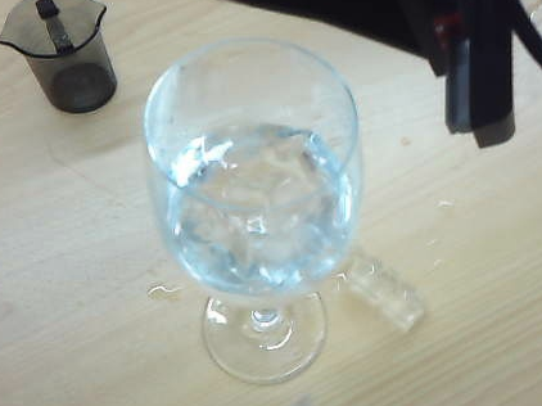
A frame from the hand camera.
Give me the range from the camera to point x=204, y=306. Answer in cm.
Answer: approximately 36 centimetres
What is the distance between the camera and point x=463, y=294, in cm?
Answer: approximately 36 centimetres
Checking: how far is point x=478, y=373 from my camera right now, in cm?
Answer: approximately 34 centimetres
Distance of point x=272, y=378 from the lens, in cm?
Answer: approximately 34 centimetres
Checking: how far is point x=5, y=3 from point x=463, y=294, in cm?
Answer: approximately 41 centimetres
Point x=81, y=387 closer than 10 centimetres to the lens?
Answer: no
